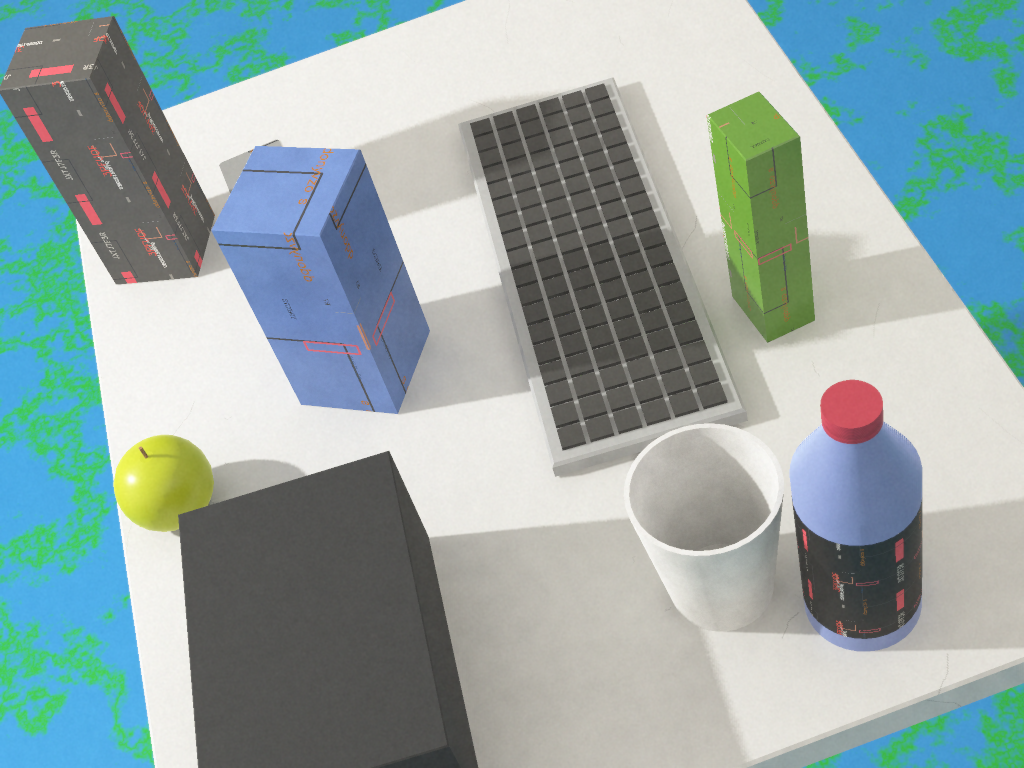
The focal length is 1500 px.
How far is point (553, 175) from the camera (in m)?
1.13
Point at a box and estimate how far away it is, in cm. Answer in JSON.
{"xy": [324, 276], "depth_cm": 93.2}
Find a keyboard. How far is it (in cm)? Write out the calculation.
Location: (595, 279)
Edge pixels: (506, 299), (681, 248)
Size in pixels = √((681 − 506)² + (299 − 248)²) = 182 px
Real size ≈ 12.9 cm
Distance = focal length × real size ÷ size in pixels = 1500 × 12.9 ÷ 182 = 106.3 cm
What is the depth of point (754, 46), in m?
1.20
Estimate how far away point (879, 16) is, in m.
2.49
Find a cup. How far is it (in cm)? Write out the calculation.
Location: (706, 512)
Edge pixels: (674, 430), (764, 610)
Size in pixels = √((764 − 674)² + (610 − 430)²) = 201 px
Real size ≈ 12.0 cm
Distance = focal length × real size ÷ size in pixels = 1500 × 12.0 ÷ 201 = 89.6 cm
